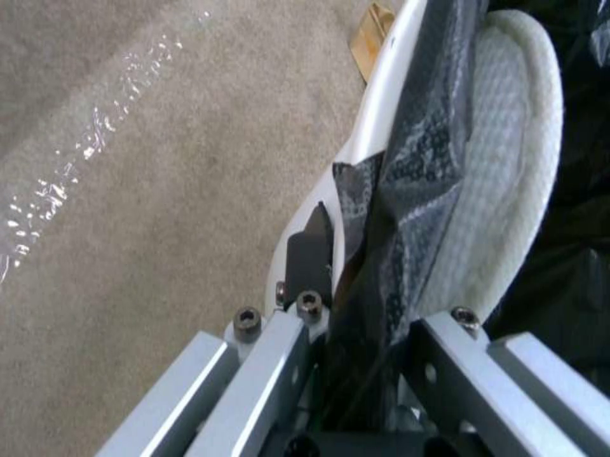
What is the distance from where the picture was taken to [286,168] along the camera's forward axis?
0.52 m

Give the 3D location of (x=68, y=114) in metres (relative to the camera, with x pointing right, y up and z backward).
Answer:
(-0.290, 0.103, -0.379)

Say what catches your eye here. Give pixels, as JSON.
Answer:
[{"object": "white slipper", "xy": [509, 159]}]

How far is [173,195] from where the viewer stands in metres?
0.41

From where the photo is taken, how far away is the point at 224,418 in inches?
2.48

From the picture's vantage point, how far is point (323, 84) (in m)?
0.64

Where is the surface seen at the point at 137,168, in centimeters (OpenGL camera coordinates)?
(-21.7, 5.6, -40.2)

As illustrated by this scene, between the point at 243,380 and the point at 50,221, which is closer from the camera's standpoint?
the point at 243,380

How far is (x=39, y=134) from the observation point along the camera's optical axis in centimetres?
35.7

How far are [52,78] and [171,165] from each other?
15.6cm

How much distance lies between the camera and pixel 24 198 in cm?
33.3

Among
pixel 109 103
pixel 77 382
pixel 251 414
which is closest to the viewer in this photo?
pixel 251 414

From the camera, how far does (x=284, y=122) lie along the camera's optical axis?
0.55m

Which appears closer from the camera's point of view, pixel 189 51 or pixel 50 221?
pixel 50 221

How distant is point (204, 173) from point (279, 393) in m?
0.41

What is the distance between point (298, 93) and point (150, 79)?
0.844 feet

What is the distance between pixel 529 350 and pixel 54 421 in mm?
383

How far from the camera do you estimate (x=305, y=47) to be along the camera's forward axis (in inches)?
25.28
